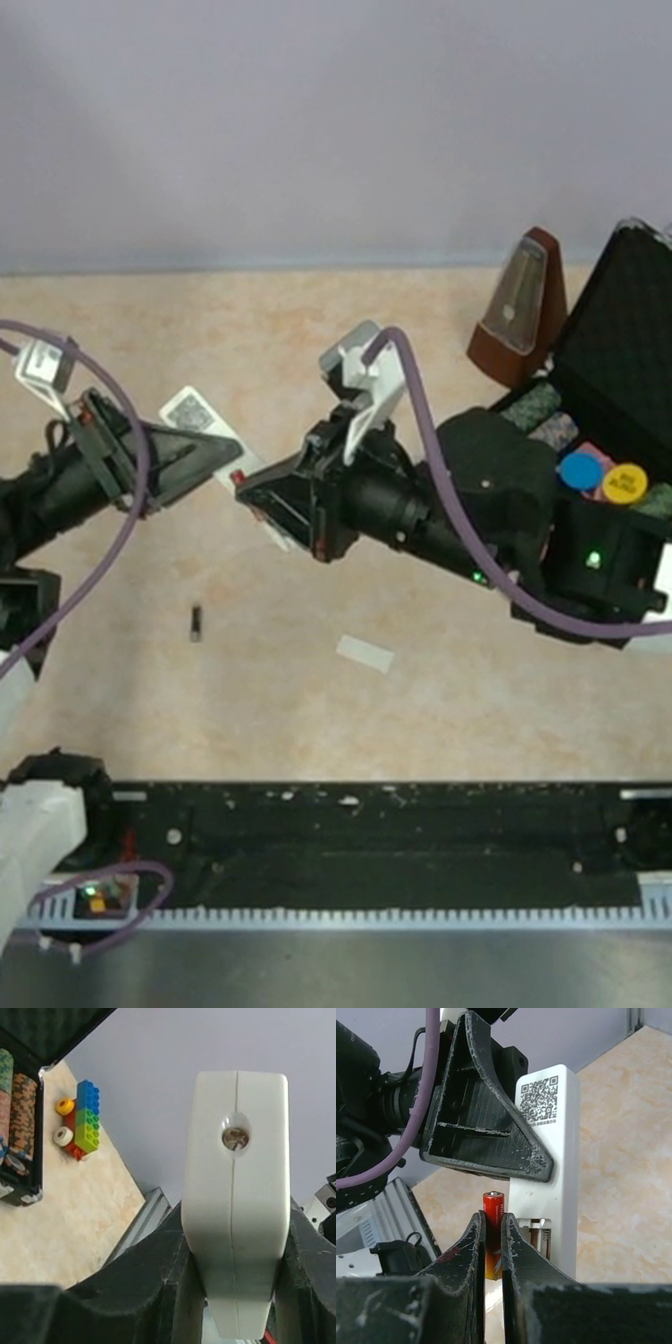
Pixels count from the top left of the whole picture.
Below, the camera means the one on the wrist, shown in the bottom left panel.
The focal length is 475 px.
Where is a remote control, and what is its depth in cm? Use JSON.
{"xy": [239, 1197], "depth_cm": 8.8}
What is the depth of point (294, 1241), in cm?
11.2
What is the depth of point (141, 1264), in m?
0.094
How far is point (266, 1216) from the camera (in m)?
0.088
